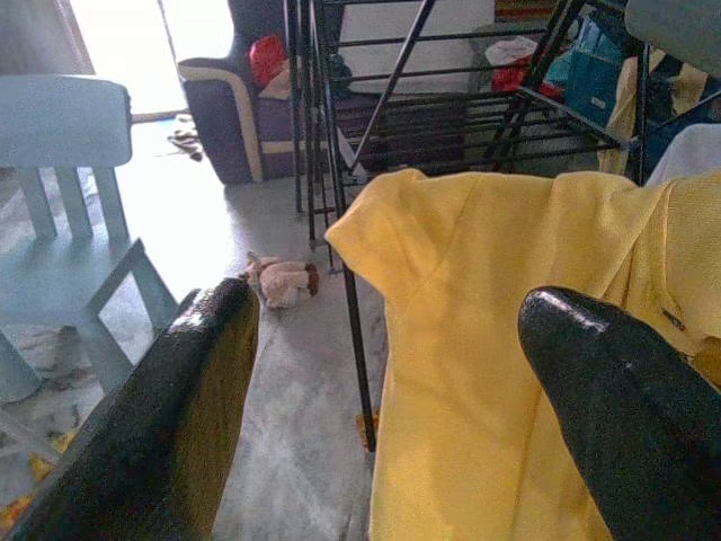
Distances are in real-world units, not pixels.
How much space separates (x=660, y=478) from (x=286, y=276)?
3.880ft

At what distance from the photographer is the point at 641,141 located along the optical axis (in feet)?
2.62

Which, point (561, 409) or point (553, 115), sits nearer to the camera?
point (561, 409)

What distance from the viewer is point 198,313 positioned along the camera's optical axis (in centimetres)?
7.9

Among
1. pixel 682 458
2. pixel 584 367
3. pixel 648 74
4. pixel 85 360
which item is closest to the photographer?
pixel 682 458

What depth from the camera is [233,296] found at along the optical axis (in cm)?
8.8

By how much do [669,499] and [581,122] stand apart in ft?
3.21

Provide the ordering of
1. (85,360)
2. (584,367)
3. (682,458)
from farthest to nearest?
(85,360) → (584,367) → (682,458)

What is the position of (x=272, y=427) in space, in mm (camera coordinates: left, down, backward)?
(190, 326, -948)

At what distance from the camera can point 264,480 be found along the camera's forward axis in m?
0.86

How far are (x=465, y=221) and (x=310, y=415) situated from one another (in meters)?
0.82

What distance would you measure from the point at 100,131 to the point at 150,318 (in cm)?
45.5

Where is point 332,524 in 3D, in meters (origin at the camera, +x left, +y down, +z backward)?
(0.054, 0.444, -0.798)

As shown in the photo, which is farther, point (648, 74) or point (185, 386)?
point (648, 74)

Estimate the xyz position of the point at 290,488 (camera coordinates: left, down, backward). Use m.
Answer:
(0.137, 0.405, -0.848)

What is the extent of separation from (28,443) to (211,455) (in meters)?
0.83

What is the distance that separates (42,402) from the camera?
39.04 inches

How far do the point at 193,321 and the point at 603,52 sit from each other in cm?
112.5

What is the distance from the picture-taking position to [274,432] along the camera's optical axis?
36.96 inches

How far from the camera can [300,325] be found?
117.8cm

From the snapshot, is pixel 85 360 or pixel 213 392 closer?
pixel 213 392

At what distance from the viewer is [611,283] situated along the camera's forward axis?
7.36 inches

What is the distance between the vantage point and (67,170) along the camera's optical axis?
3.209 feet
